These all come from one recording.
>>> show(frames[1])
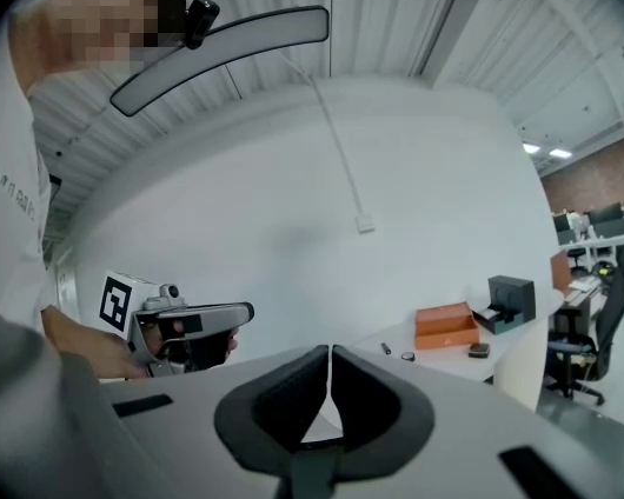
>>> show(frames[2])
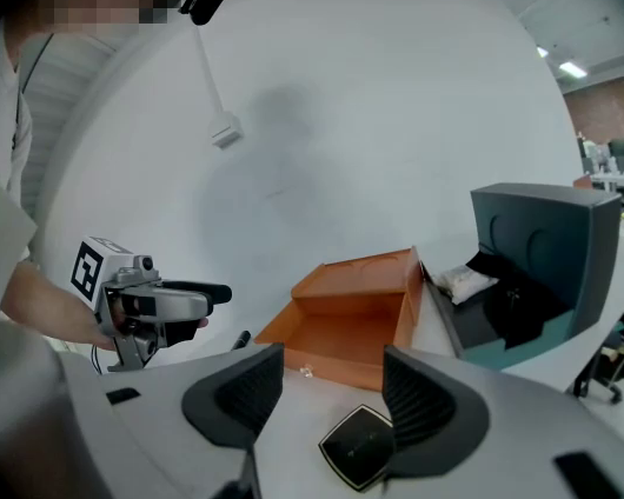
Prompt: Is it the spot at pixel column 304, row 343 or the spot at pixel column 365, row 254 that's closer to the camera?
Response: spot at pixel column 304, row 343

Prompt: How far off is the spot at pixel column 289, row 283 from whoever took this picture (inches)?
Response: 23.1

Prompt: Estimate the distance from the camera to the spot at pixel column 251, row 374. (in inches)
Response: 3.0

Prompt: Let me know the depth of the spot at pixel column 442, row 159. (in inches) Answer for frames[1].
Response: 37.1

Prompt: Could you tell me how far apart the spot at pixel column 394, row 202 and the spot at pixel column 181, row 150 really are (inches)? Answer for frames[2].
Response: 29.3

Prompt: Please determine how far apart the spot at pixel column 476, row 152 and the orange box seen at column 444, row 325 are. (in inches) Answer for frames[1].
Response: 51.1

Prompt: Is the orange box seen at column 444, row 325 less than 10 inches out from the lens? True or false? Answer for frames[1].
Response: False

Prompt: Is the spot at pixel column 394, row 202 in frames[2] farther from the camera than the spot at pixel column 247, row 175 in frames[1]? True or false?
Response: False

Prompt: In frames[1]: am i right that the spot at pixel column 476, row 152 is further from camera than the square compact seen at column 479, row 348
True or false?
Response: True

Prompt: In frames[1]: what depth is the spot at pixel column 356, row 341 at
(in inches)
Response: 33.4

